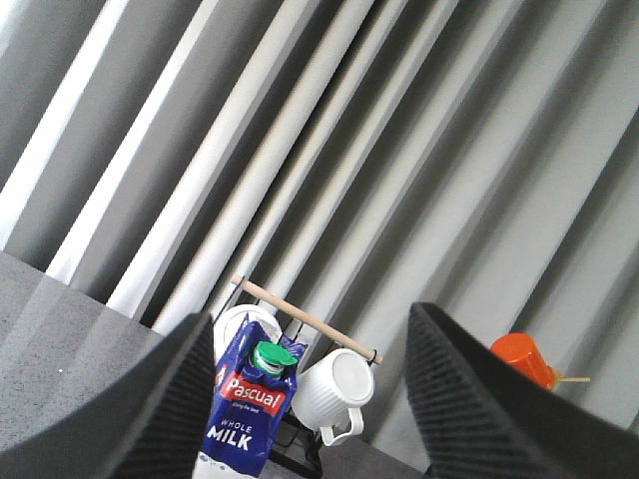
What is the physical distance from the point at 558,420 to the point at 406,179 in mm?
778

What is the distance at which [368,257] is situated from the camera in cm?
89.1

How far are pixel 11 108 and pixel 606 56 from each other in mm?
1019

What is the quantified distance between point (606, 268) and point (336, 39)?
2.061ft

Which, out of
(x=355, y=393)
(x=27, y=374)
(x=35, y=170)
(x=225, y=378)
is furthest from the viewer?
(x=35, y=170)

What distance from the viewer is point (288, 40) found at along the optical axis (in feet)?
2.68

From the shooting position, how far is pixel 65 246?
791mm

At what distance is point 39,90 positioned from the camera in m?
0.81

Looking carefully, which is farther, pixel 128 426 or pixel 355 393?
pixel 355 393

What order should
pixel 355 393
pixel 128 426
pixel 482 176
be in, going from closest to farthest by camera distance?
1. pixel 128 426
2. pixel 355 393
3. pixel 482 176

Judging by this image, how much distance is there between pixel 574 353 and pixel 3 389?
87.2 centimetres

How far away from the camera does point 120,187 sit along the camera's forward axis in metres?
0.78

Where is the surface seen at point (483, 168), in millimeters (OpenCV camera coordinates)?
(286, -86, 857)

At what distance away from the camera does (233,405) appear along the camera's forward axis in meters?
0.38

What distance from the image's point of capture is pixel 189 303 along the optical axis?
816 mm

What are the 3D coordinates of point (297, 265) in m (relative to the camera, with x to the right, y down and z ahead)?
(-0.039, 0.083, 0.836)

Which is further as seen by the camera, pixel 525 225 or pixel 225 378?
pixel 525 225

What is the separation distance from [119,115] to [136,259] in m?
0.24

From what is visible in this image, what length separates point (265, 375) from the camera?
15.20 inches

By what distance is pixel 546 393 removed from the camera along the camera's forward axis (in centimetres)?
7.8

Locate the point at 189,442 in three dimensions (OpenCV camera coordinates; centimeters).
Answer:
(-2.5, 4.4, 9.6)

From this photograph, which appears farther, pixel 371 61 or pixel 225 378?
pixel 371 61

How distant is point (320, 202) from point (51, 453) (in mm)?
776
